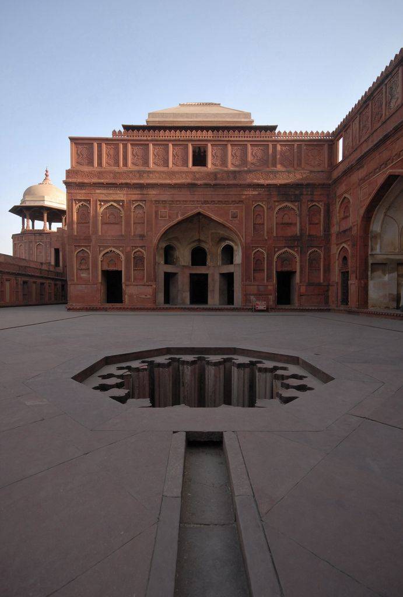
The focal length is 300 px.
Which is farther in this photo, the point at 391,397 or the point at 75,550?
the point at 391,397

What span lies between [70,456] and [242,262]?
12.6m

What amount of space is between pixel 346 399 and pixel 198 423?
1.11 meters

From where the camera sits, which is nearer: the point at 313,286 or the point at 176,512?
the point at 176,512

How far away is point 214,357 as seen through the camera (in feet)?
12.7

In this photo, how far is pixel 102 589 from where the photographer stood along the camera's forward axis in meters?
0.75

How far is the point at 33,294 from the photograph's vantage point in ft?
60.7

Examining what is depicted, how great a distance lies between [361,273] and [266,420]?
10.5m

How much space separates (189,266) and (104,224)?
464 cm

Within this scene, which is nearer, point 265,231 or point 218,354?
point 218,354

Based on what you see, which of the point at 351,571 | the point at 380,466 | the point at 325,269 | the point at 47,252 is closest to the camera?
the point at 351,571

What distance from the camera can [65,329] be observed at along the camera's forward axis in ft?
19.8

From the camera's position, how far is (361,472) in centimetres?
126

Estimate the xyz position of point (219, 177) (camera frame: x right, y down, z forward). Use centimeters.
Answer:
(81, -543, 1361)

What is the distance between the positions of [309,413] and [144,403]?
119cm

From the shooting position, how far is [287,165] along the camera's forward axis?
13539mm

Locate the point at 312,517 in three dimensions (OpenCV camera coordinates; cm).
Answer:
(37, 72, 100)

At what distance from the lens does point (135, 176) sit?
13609 mm

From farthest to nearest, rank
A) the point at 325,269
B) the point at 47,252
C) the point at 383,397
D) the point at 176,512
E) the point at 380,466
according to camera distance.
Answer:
the point at 47,252, the point at 325,269, the point at 383,397, the point at 380,466, the point at 176,512

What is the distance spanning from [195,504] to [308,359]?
2.44 metres

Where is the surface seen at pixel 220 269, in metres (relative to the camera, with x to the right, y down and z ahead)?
(0.97, -1.53, 15.74)

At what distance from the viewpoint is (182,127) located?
664 inches

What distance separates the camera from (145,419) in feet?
5.89
